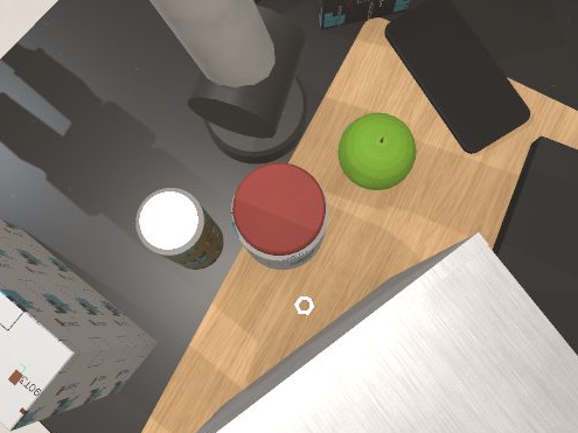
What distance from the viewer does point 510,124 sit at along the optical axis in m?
0.61

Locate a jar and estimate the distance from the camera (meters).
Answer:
(280, 215), 0.493 meters

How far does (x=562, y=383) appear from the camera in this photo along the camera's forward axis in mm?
289

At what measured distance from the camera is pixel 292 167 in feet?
1.64

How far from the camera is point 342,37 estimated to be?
640 millimetres

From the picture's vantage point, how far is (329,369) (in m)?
0.29

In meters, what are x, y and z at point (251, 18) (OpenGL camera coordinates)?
(-0.025, 0.136, -0.423)

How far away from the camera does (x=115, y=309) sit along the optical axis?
58.2cm

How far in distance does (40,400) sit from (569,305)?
0.45 meters

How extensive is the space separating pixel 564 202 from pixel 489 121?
0.345ft

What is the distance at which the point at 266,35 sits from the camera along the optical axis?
46.4cm

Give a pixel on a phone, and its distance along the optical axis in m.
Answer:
(457, 74), 0.622 m

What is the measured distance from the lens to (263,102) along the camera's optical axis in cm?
48.5

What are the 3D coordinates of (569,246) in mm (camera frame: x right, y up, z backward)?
(259, -28, -572)

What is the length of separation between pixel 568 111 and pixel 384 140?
8.29 inches
